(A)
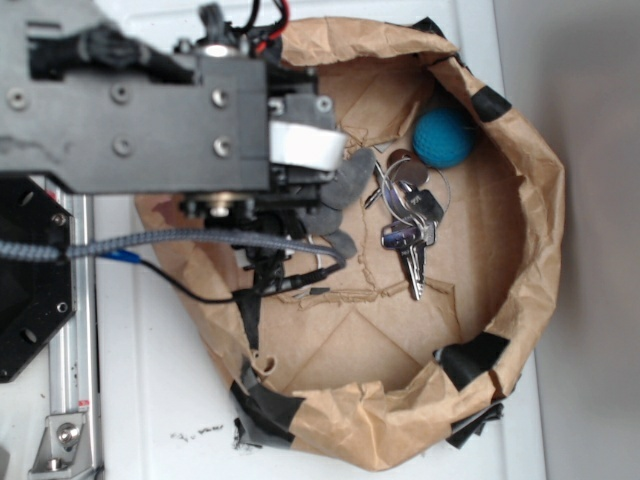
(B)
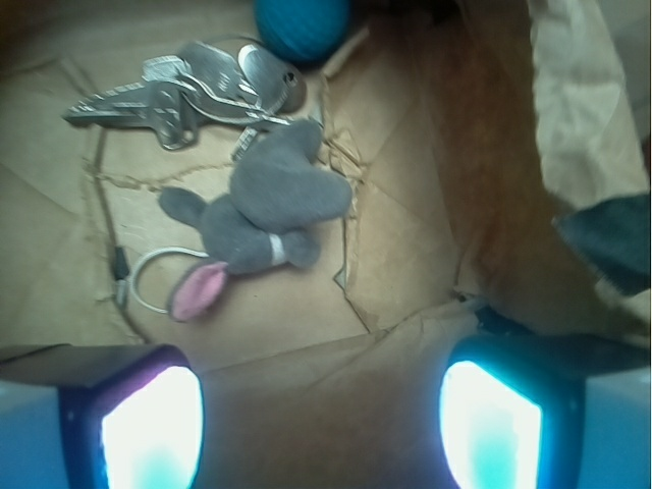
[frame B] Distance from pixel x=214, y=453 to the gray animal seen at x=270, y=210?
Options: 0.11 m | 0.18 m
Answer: 0.11 m
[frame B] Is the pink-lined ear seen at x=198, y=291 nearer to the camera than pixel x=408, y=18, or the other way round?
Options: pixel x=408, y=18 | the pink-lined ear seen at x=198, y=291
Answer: the pink-lined ear seen at x=198, y=291
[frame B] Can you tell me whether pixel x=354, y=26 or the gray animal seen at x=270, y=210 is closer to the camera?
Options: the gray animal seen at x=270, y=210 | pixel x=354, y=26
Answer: the gray animal seen at x=270, y=210
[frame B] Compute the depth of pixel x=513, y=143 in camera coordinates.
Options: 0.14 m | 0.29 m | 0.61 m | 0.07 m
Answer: 0.14 m
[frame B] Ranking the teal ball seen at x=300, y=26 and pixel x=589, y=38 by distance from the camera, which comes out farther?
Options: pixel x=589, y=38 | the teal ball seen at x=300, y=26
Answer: the teal ball seen at x=300, y=26
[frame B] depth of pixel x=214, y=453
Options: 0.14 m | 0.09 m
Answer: 0.14 m
